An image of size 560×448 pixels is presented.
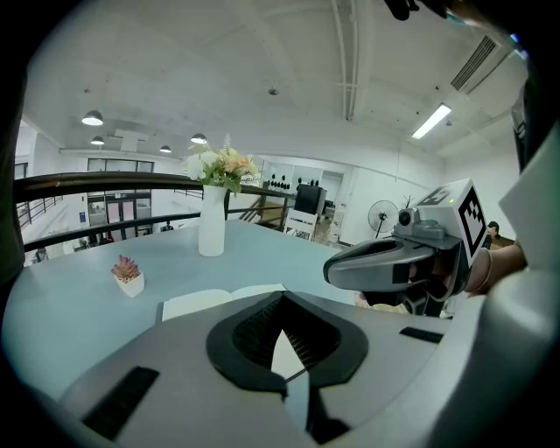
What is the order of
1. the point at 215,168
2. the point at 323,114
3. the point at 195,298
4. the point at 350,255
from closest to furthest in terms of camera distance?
the point at 350,255
the point at 195,298
the point at 215,168
the point at 323,114

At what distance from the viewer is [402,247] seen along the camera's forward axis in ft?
0.34

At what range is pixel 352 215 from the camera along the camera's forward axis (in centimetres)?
316.1

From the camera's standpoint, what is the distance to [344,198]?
13.674 feet

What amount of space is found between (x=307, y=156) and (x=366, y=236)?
8.721 feet

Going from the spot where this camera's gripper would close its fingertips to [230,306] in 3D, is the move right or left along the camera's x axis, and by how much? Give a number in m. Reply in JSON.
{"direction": "left", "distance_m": 0.040}

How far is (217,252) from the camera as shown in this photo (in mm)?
430

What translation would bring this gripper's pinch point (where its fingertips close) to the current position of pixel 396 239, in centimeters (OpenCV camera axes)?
(13.6, -3.6, 2.0)

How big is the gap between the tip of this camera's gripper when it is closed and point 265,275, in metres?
0.30

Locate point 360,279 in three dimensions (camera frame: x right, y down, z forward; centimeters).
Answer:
(7.3, 4.9, 10.2)

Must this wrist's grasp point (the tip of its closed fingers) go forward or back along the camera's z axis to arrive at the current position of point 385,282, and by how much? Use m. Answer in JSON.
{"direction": "back", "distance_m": 0.019}

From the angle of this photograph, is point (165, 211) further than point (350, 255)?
Yes

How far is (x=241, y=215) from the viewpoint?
3414 mm

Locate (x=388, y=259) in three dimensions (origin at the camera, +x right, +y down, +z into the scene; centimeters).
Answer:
(9.5, 3.0, 9.3)

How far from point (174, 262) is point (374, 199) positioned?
380.1 centimetres

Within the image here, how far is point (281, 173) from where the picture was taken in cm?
554.8

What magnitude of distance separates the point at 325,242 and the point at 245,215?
2.28 m

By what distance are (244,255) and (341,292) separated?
0.36 m

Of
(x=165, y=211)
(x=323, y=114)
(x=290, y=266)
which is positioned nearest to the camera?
(x=290, y=266)

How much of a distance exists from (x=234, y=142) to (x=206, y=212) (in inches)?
186.53

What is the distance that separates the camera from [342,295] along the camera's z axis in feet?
1.16

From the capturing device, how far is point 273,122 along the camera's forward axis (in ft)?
11.27

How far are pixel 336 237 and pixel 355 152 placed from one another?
2.35 m

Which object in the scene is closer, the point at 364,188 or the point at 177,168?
the point at 364,188

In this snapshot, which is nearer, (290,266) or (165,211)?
(290,266)

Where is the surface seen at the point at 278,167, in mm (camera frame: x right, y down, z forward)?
(-45, -2558, 5540)

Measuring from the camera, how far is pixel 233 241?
584mm
